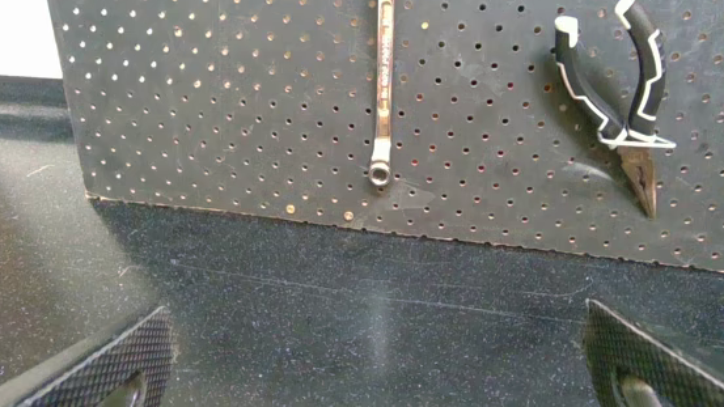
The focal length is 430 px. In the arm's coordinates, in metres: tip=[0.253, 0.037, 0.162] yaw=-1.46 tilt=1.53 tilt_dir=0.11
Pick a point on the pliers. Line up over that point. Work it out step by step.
Pliers: pixel (647, 96)
Spot straight below the gripper: below the picture
Gap right in the picture ~ 0.167 m
Gap up in the picture ~ 0.204 m
Picture right, in the arm's axes = (cos(yaw), sin(yaw)) = (cos(-1.46), sin(-1.46)) = (0.111, -0.994)
Picture up, in the arm's axes = (-sin(yaw), cos(yaw)) = (0.994, 0.111)
Move = gap right * picture right + gap up * picture up = 0.167 * (0.111, -0.994) + 0.204 * (0.994, 0.111) = (0.221, -0.143) m
Target = tip + move = (0.253, 0.037) + (0.221, -0.143) = (0.474, -0.106) m
Length of the move = sqrt(0.221**2 + (-0.143)**2) = 0.263 m
Lined up before the move (within 0.02 m)? 0.263 >= 0.02, so no
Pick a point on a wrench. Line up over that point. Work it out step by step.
Wrench: pixel (382, 67)
Spot straight below the gripper: below the picture
Gap right in the picture ~ -0.005 m
Gap up in the picture ~ 0.244 m
Picture right, in the arm's axes = (cos(yaw), sin(yaw)) = (cos(-1.46), sin(-1.46)) = (0.111, -0.994)
Picture up, in the arm's axes = (-sin(yaw), cos(yaw)) = (0.994, 0.111)
Move = gap right * picture right + gap up * picture up = -0.005 * (0.111, -0.994) + 0.244 * (0.994, 0.111) = (0.242, 0.032) m
Target = tip + move = (0.253, 0.037) + (0.242, 0.032) = (0.495, 0.069) m
Length of the move = sqrt(0.242**2 + 0.032**2) = 0.244 m
Lined up before the move (within 0.02 m)? 0.244 >= 0.02, so no
